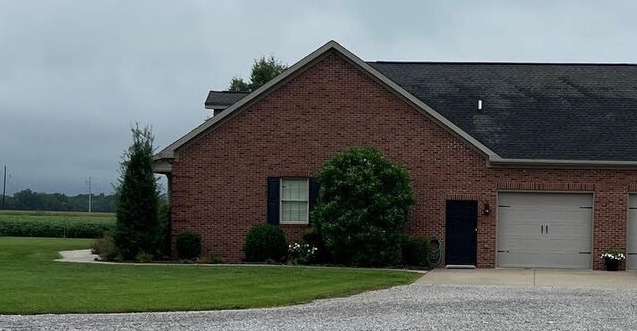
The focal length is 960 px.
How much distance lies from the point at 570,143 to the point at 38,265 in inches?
564

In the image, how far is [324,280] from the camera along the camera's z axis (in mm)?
19764

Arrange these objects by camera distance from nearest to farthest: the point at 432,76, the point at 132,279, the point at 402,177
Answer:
the point at 132,279 → the point at 402,177 → the point at 432,76

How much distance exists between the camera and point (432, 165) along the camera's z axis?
25.6 m

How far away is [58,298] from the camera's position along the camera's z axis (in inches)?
603

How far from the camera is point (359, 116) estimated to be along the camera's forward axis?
85.2ft

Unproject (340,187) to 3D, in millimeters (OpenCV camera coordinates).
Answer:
(560, 556, 24194)

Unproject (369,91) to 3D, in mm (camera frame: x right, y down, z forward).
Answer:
(1385, -1994, 25958)

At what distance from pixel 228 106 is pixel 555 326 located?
1916 cm

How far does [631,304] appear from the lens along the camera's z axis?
15.3 metres

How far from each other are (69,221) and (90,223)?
1845 mm

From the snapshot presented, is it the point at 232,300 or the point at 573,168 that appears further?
the point at 573,168

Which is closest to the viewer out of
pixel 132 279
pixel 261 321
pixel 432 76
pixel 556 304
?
pixel 261 321

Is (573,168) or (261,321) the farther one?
(573,168)

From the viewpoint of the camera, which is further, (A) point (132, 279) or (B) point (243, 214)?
(B) point (243, 214)

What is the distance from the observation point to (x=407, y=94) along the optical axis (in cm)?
2563

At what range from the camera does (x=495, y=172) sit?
83.6 ft

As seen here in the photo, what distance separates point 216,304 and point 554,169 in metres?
13.4

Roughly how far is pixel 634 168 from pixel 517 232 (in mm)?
3530

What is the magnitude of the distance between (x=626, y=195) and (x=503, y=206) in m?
3.27

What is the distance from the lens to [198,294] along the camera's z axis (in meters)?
16.2

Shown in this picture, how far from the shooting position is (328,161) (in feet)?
81.8

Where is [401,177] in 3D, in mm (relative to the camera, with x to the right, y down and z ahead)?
(2120, 305, 24390)
